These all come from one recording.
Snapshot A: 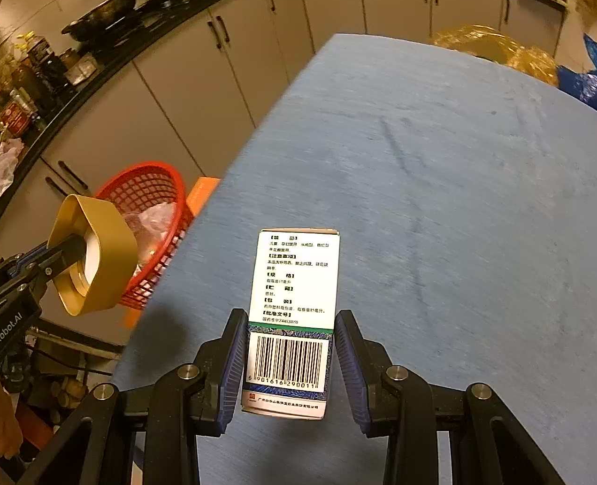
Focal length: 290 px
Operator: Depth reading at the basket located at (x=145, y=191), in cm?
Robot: About 39.0 cm
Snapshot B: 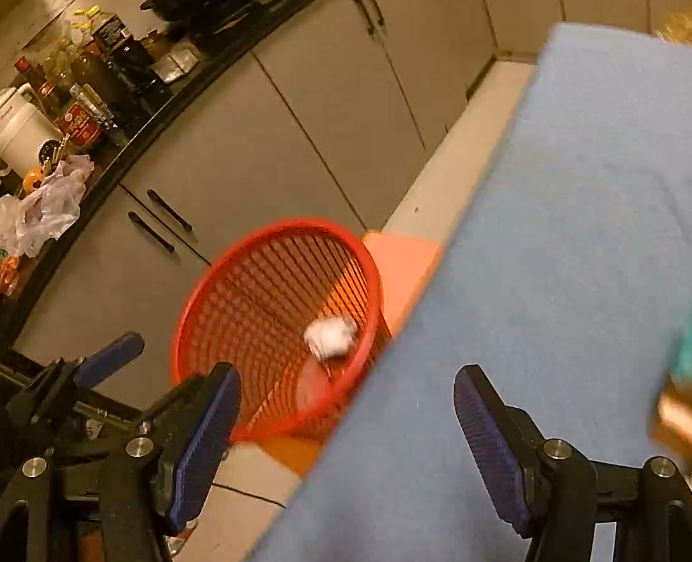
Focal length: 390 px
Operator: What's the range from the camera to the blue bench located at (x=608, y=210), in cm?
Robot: About 23.7 cm
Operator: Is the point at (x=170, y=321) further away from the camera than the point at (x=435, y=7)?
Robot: No
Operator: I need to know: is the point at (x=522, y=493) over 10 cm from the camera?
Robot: No
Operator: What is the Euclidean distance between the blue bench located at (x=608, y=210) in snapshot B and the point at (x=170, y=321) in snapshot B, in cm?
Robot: About 81.7 cm
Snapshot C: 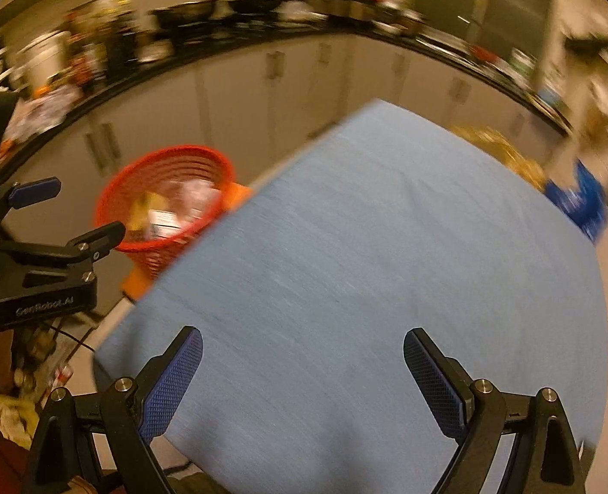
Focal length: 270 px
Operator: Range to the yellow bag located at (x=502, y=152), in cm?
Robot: About 78.1 cm
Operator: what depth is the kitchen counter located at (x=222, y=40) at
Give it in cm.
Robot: About 71.0 cm
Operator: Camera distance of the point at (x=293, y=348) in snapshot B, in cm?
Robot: About 47.2 cm
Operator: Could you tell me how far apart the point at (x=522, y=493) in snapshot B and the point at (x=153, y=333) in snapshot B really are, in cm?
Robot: About 84.0 cm
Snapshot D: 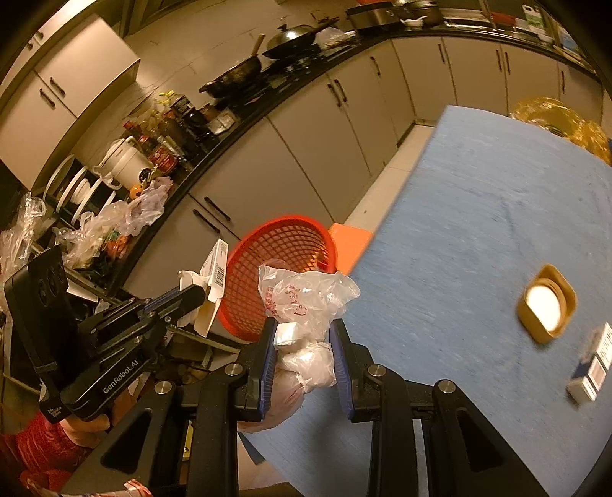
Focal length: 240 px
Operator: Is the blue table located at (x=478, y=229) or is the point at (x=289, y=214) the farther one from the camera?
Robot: The point at (x=289, y=214)
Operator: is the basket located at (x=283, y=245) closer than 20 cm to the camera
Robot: No
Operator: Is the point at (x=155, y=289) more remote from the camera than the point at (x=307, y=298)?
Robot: Yes
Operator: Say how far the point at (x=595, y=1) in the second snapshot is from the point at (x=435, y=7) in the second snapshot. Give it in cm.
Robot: About 65.8 cm
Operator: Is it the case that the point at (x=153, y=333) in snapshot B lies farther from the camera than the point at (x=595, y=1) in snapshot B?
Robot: No
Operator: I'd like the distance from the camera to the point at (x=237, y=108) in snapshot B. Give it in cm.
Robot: About 73.6 cm
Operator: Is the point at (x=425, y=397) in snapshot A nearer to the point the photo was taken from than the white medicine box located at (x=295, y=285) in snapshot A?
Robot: Yes
